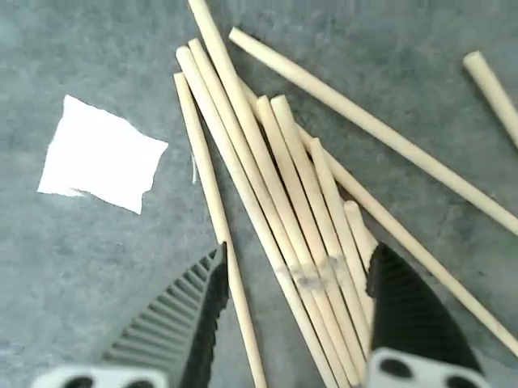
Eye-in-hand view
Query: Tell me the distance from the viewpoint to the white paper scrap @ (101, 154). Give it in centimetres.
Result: 13.2 centimetres
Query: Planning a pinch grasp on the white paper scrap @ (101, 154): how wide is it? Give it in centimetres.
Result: 3.7 centimetres
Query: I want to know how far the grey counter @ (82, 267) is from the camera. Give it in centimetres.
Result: 15.9 centimetres
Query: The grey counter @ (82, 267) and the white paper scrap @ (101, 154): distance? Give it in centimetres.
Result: 5.7 centimetres
